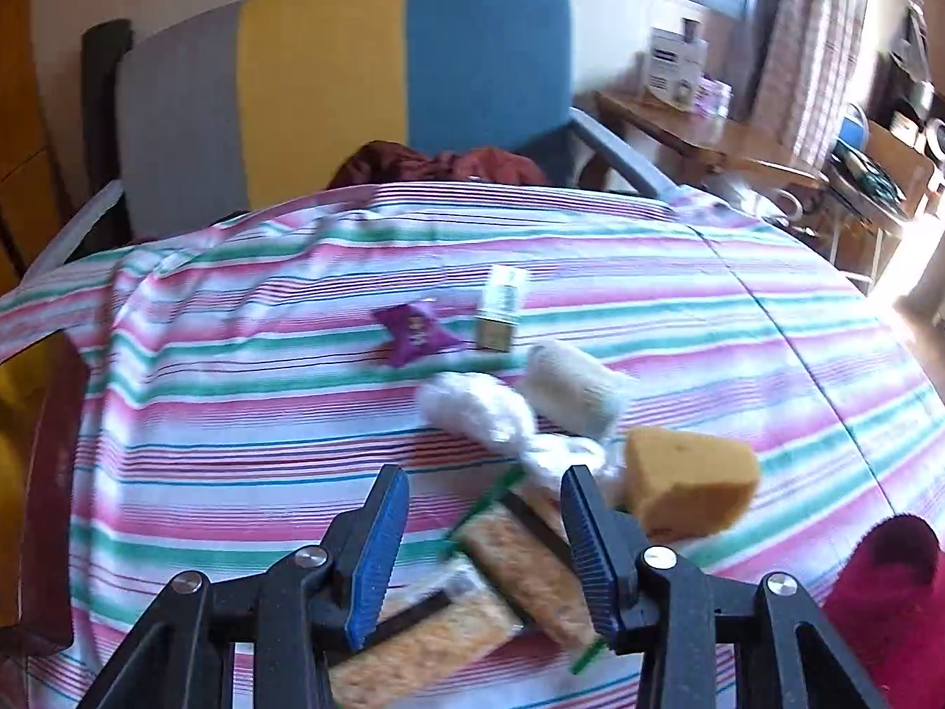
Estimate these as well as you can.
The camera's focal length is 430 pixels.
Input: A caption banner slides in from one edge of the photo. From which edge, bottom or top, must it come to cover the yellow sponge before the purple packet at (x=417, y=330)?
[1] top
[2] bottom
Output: 2
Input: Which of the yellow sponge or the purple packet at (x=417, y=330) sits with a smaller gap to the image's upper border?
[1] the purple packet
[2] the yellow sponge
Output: 1
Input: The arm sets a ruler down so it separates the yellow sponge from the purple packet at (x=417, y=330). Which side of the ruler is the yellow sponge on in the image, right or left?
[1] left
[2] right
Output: 2
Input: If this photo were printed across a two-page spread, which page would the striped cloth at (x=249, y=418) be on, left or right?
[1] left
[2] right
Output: 1
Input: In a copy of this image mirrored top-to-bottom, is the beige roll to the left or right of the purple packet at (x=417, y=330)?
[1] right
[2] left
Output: 1
